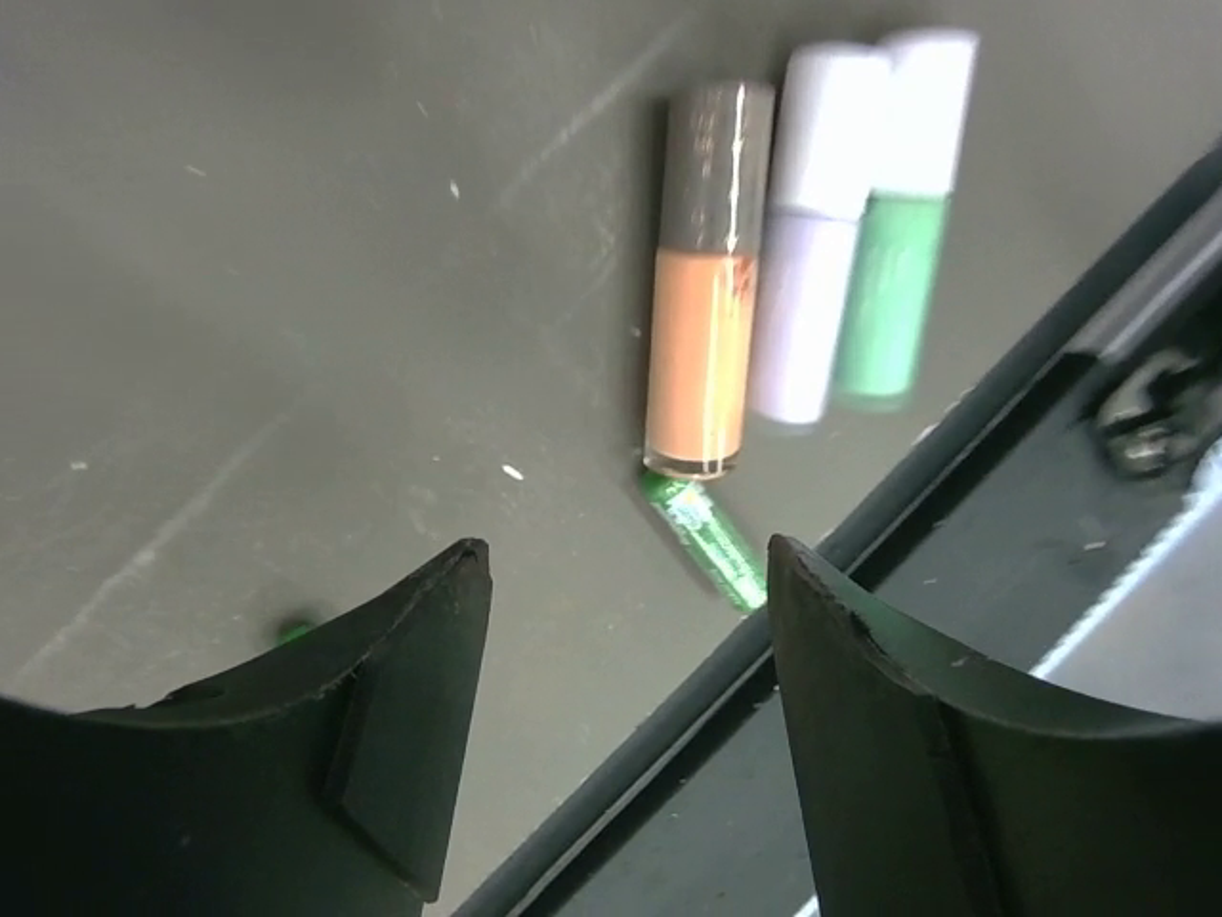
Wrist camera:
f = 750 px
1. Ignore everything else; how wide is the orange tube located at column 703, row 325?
3.1 centimeters.
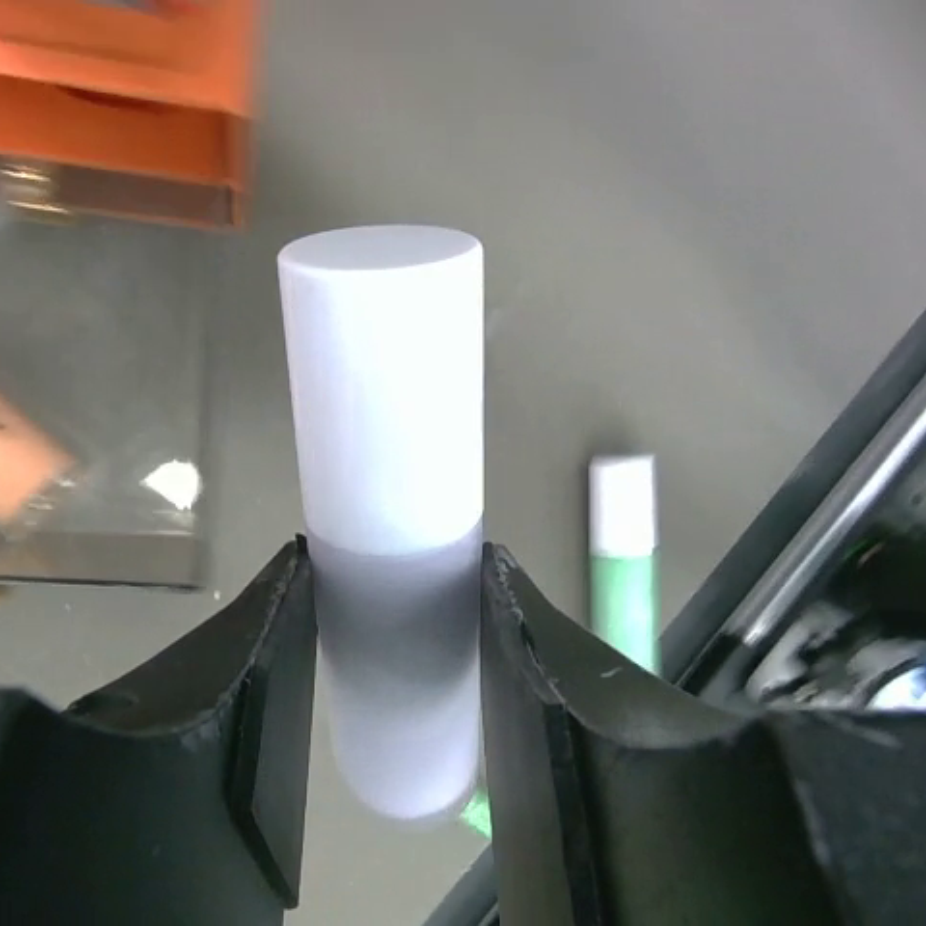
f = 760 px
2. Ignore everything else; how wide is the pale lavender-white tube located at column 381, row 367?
3.1 centimeters.
